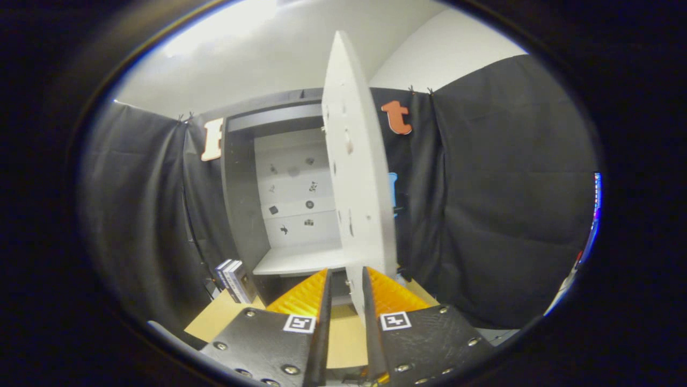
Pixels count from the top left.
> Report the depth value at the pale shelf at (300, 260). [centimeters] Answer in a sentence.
The depth at the pale shelf at (300, 260) is 61.4 centimetres.
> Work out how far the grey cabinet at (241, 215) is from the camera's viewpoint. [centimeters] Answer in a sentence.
The range from the camera to the grey cabinet at (241, 215) is 55.0 centimetres.
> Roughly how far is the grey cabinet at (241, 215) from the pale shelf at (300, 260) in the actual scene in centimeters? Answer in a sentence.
The pale shelf at (300, 260) lies at a distance from the grey cabinet at (241, 215) of about 29.5 centimetres.
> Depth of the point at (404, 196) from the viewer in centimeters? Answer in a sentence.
Measured from the camera, the point at (404, 196) is 111.9 centimetres away.
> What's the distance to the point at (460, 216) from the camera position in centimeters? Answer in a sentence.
The estimated depth of the point at (460, 216) from the camera is 103.5 centimetres.
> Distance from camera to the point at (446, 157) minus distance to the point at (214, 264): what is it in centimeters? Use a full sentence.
The distance from the camera to the point at (446, 157) minus the distance to the point at (214, 264) comes out to 23.3 centimetres.
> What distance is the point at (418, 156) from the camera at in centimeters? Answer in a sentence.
Seen from the camera, the point at (418, 156) lies at a depth of 109.8 centimetres.
